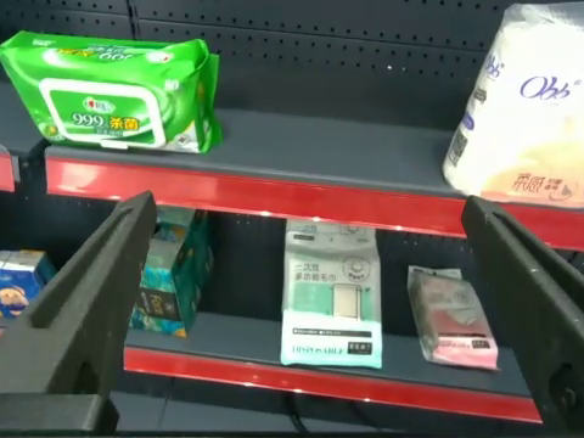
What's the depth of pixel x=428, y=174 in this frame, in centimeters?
43.6 centimeters
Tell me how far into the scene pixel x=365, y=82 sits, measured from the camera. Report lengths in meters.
0.598 meters
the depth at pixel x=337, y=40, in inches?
23.3 inches
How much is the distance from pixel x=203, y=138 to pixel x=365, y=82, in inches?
11.4 inches
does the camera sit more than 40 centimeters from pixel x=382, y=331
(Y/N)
Y
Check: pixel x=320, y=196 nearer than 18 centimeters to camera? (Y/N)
N
